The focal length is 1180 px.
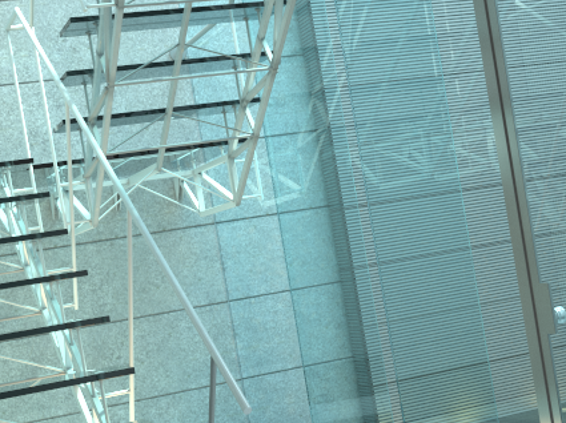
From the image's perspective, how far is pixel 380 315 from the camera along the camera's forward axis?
4280 mm

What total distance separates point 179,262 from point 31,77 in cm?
115

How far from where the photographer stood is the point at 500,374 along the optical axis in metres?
3.53

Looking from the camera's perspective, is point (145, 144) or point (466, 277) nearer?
point (466, 277)

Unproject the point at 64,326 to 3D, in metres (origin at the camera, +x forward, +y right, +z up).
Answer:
(3.67, -0.68, -0.36)

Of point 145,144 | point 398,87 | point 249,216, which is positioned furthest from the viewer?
point 145,144

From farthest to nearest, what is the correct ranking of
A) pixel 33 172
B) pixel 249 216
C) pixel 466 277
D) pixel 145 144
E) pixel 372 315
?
pixel 145 144, pixel 249 216, pixel 33 172, pixel 372 315, pixel 466 277

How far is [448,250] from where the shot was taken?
373cm

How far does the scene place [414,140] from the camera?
3.84 meters

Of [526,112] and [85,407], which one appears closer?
[526,112]

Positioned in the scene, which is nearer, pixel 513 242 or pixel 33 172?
pixel 513 242

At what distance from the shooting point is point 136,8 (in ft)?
19.6

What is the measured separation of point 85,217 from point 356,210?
1253mm

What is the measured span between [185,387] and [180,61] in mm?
1999

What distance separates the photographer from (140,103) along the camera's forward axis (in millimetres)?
5934

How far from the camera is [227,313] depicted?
236 inches

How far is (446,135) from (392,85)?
1.24ft

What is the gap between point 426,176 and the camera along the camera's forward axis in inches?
150

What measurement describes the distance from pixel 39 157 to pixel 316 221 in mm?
1681

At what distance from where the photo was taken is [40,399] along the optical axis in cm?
563

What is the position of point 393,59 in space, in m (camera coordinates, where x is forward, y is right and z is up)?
(3.91, 0.36, 0.50)

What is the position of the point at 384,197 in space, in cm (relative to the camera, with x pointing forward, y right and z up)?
(411, 35, 5)

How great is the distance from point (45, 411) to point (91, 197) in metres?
1.32
